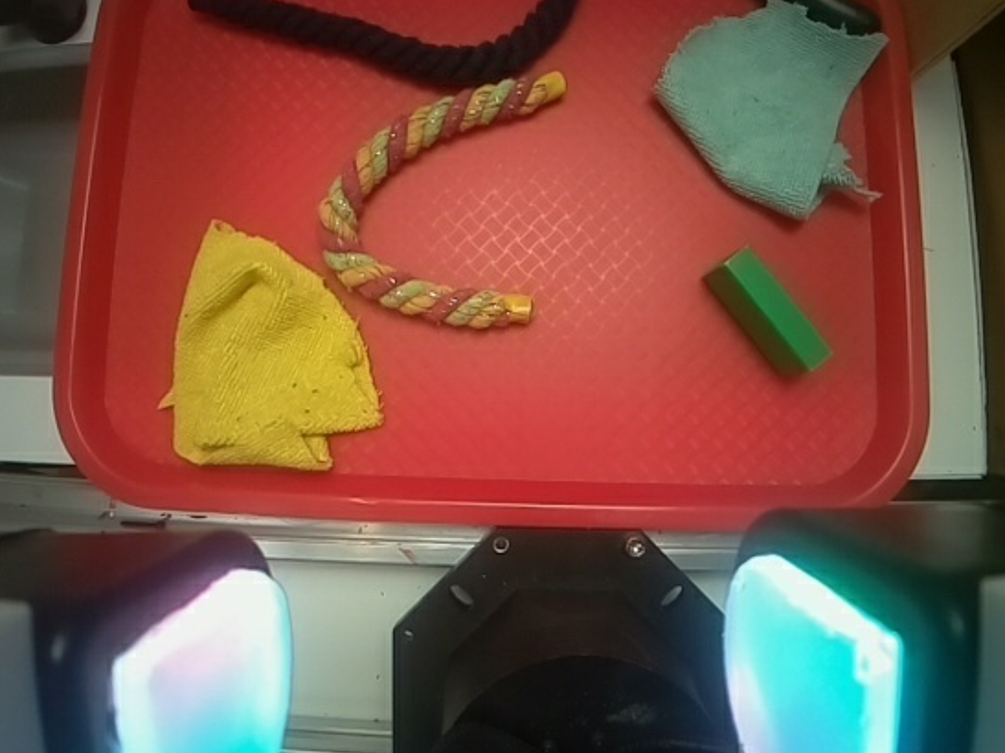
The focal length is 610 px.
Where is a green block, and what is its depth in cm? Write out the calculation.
Position in the image: (767, 311)
Edges: (725, 261), (812, 370)
Apparent size = √((812 - 725)² + (370 - 261)²) = 139 px
Physical size ≈ 6.0 cm
Depth = focal length · physical size / apparent size = 610 · 6.0 / 139 = 26.3 cm
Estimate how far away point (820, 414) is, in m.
0.280
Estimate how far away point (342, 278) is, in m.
0.282
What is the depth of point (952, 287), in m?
0.285
